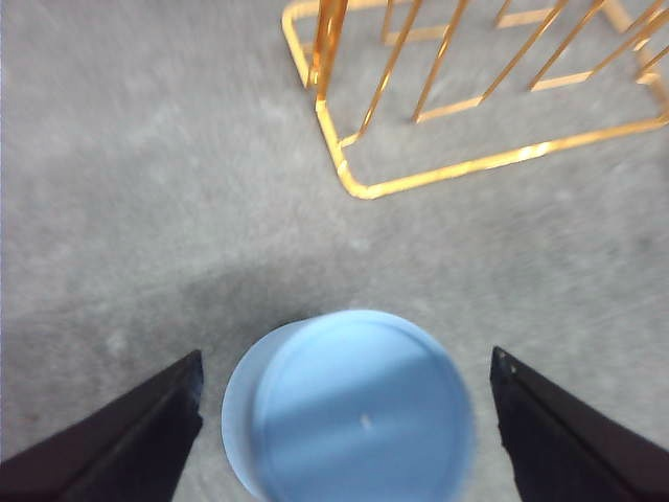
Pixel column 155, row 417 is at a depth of 9.6 cm.
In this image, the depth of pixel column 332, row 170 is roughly 26.5 cm.
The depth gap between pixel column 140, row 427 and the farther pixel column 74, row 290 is 13.2 cm.
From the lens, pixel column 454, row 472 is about 11.6 cm away.
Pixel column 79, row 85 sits 25.6 cm from the camera.
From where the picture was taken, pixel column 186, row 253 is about 23.7 cm away.
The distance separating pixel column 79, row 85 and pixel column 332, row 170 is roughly 14.2 cm.
